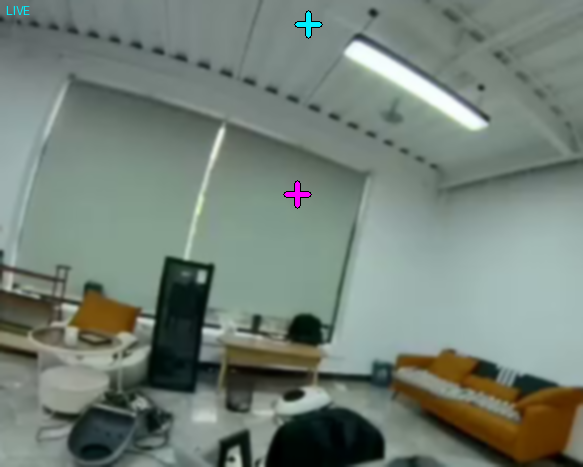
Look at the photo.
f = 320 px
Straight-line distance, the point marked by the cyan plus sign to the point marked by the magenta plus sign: 6 feet.
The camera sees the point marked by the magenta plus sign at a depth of 12 feet.
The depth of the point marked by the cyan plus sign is 7 feet.
